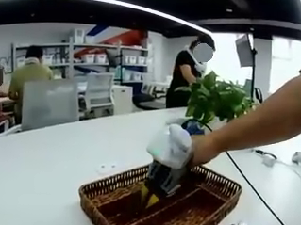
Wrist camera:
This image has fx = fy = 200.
Question: quick q: the point at (259, 40) farther from cam than the green plant at (218, 98)?
[A] Yes
[B] No
Answer: A

Question: Can you see whether the white table at (43, 191) or the point at (66, 65) is farther from the camera?
[A] the white table at (43, 191)
[B] the point at (66, 65)
Answer: B

Question: Is the camera closer to the point at (18, 170) than to the point at (216, 125)?
[A] No
[B] Yes
Answer: B

Question: Is it the point at (206, 20) or the point at (92, 76) that's closer to the camera?
[A] the point at (92, 76)
[B] the point at (206, 20)
Answer: A

Question: Find the depth of the point at (136, 14).
[A] 5.36 meters
[B] 3.80 meters
Answer: A

Question: Taking depth into account, what's the distance between the point at (18, 170) and the green plant at (218, 98)?
[A] 1.81 meters
[B] 0.85 meters
[C] 3.82 meters
Answer: B

